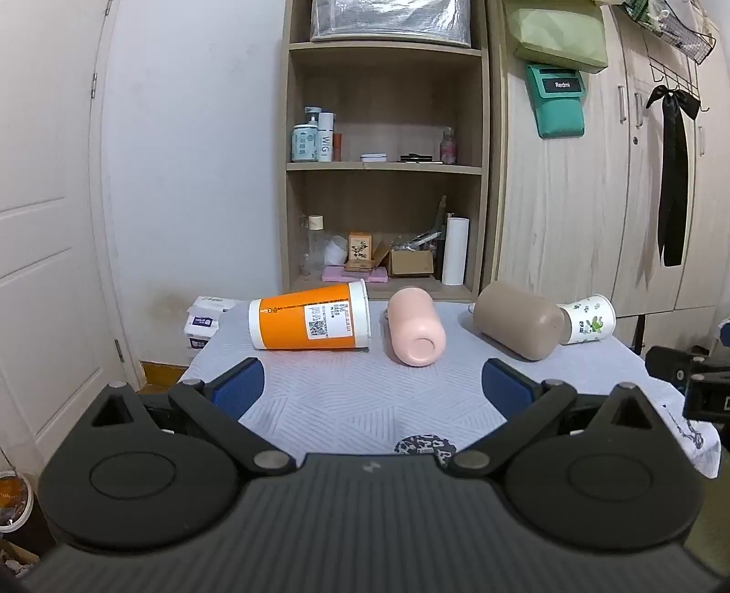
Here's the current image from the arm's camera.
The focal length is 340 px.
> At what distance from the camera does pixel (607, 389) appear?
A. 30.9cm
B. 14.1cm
A
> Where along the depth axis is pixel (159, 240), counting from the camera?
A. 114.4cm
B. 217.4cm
A
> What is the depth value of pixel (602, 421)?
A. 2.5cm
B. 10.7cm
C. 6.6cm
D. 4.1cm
C
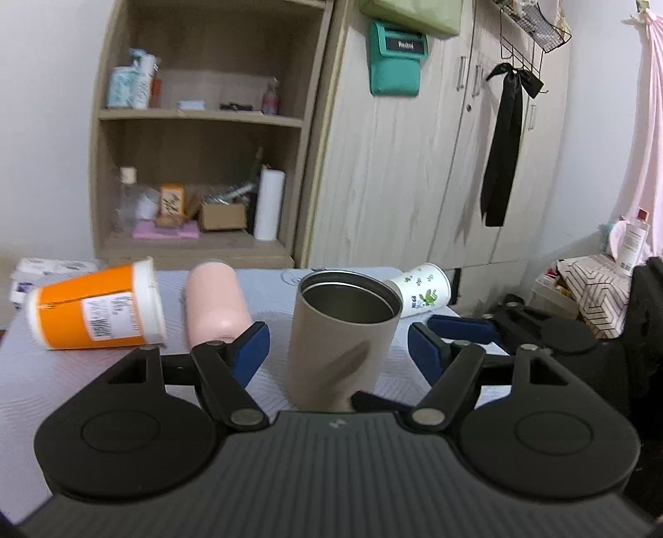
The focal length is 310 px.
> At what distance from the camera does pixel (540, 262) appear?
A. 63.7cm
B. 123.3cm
B
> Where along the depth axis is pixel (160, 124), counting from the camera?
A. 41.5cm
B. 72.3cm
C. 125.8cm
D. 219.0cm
B
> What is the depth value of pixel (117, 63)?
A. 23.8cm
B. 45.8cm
B
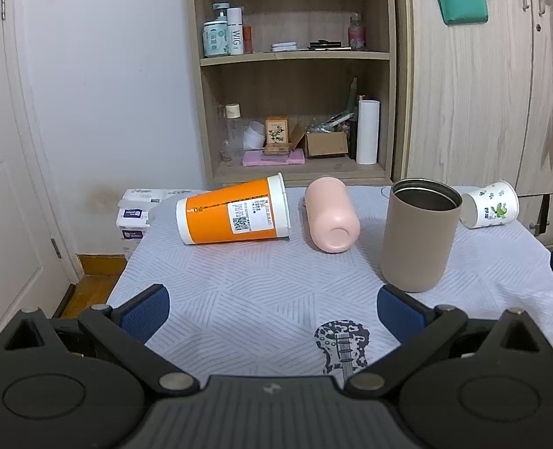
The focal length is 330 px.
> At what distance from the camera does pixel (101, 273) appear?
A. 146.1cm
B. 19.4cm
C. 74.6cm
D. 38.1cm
A
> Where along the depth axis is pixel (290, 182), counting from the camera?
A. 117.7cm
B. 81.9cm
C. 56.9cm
B
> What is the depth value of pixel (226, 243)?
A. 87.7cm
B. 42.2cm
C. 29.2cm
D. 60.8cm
B
